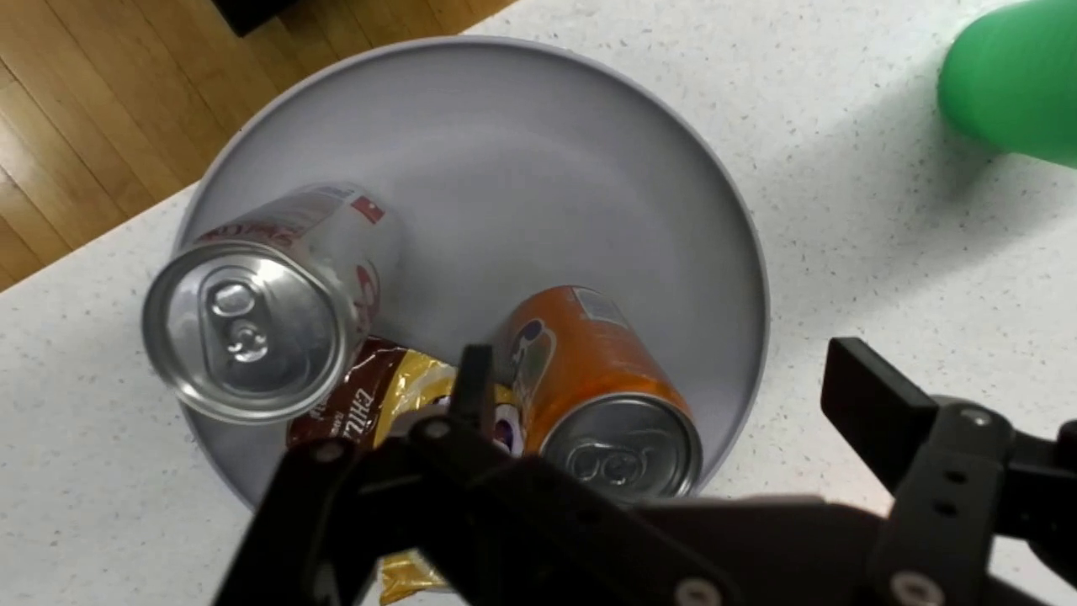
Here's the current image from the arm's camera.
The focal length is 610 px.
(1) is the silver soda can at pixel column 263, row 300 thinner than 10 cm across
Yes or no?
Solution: Yes
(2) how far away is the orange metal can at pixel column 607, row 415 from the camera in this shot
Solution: 19 cm
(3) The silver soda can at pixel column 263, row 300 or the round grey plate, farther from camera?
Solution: The round grey plate
